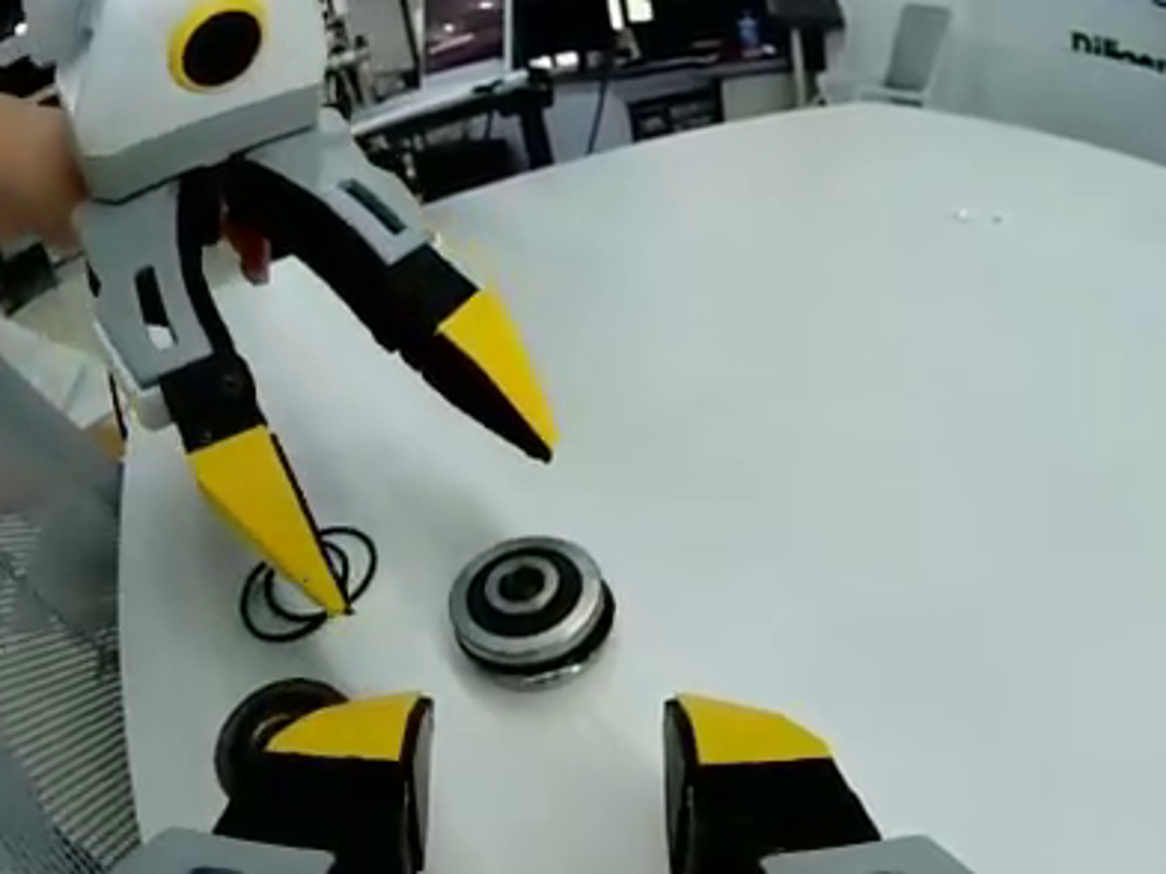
Width-wise, the metal wheel comes in at 43 millimeters.
Between the tabletop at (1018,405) and the metal wheel, the object deeper in the scene is the tabletop.
